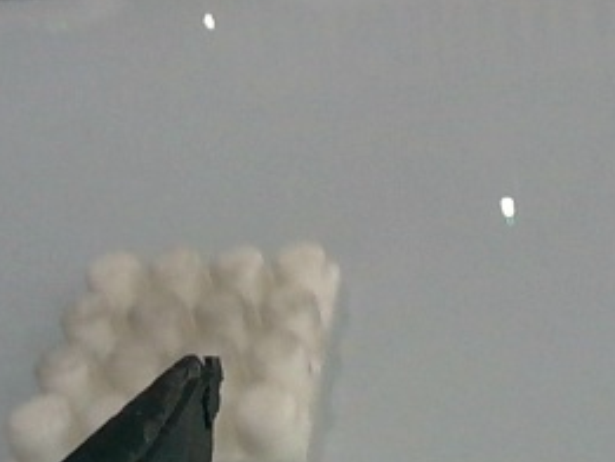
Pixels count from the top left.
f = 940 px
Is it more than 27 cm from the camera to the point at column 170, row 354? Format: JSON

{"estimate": true}

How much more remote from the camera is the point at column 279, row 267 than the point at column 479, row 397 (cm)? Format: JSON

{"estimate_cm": 8.7}

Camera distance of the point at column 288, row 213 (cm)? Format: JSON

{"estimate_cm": 56.6}

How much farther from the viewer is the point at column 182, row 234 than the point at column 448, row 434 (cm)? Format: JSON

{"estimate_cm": 14.7}

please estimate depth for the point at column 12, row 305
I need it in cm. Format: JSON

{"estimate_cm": 52.9}

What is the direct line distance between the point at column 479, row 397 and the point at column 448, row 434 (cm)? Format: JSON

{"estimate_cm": 2.5}

